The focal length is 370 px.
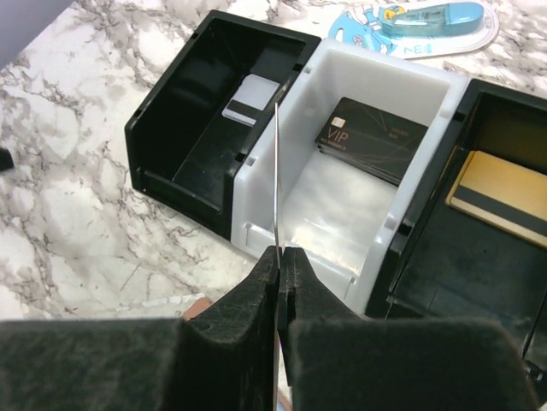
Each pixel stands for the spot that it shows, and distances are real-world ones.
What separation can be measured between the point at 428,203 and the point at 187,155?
0.821 ft

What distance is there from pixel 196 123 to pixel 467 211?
26.8 cm

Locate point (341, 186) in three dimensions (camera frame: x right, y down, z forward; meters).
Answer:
(0.062, -0.017, 0.331)

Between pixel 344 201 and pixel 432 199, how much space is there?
0.095 meters

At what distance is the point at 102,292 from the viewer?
366 mm

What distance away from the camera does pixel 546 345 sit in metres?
0.221

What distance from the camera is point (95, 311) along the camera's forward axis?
14.22 inches

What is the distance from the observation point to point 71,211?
1.358 ft

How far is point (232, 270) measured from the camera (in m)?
0.336

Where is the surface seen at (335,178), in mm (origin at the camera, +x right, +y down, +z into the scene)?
(57, -25, 335)

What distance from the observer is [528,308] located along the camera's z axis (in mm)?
255

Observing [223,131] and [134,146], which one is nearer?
[134,146]

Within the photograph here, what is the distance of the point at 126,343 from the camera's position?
1.31 inches

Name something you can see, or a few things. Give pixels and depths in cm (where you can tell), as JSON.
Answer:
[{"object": "gold card", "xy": [516, 199], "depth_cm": 27.8}, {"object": "silvery card", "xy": [249, 98], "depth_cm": 39.0}, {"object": "tray", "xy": [390, 62], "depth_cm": 27.5}, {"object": "thin card", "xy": [276, 175]}, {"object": "dark card", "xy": [373, 137], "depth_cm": 31.9}]

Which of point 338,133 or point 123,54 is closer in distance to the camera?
point 338,133

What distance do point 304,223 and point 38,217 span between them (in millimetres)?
302

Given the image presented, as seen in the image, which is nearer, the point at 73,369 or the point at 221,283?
the point at 73,369

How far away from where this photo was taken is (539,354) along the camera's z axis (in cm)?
22.4
